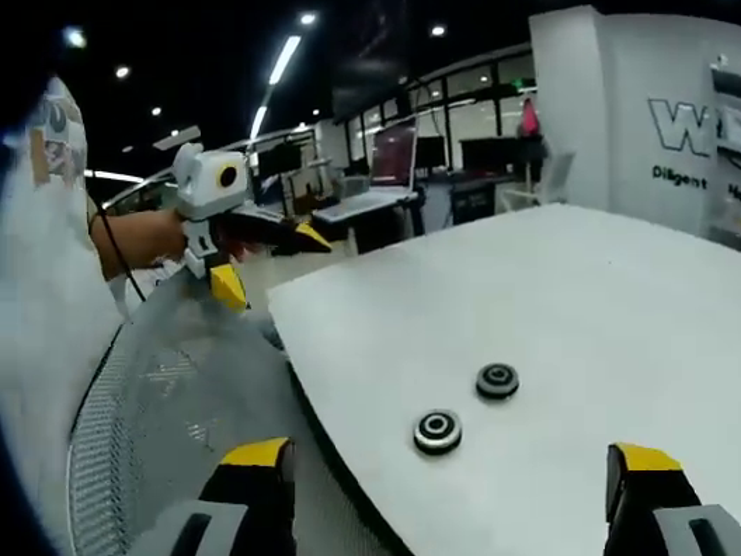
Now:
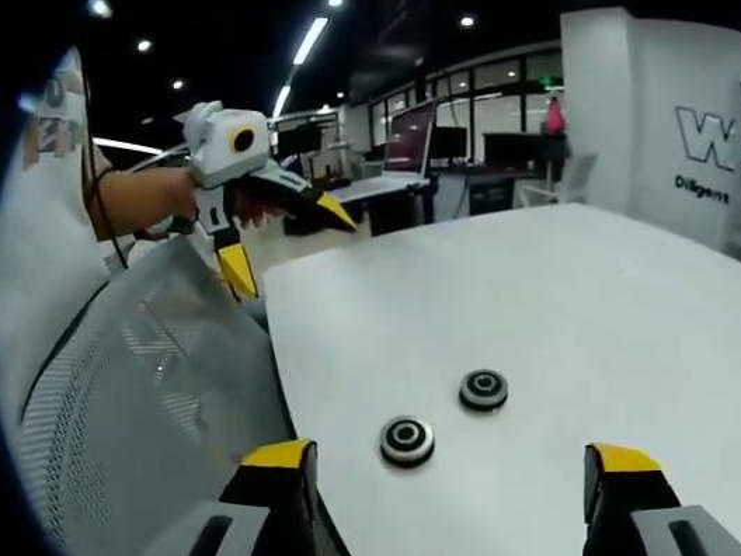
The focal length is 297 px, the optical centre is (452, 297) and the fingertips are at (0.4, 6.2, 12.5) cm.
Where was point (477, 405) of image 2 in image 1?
[493, 394]
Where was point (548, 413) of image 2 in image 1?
[556, 397]
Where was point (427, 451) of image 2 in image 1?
[456, 439]
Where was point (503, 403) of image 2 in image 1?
[515, 391]
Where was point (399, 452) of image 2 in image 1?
[431, 441]
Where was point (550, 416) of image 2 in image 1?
[559, 400]
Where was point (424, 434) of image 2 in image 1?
[452, 424]
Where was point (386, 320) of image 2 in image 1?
[397, 327]
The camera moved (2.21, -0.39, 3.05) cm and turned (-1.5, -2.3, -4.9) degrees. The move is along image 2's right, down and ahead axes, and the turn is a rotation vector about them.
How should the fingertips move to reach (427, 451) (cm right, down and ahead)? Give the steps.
Same point in image 1: (456, 439)
Lens distortion: too large to triangulate
Depth by eye ≈ 20.1 cm
Right of the camera ≈ -1.9 cm
Down from the camera ≈ 11.6 cm
From the fingertips = (right, down, depth) - fingertips = (-1.9, 11.6, 20.1) - (0.4, 6.2, 12.5) = (-2.3, 5.4, 7.6) cm
Between the fingers? no
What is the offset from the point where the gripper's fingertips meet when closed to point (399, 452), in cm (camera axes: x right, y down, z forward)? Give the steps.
Same point in image 1: (431, 441)
Lens distortion: too large to triangulate
Depth by eye ≈ 19.3 cm
Right of the camera ≈ -3.9 cm
Down from the camera ≈ 11.3 cm
From the fingertips = (right, down, depth) - fingertips = (-3.9, 11.3, 19.3) - (0.4, 6.2, 12.5) = (-4.3, 5.1, 6.8) cm
Between the fingers? no
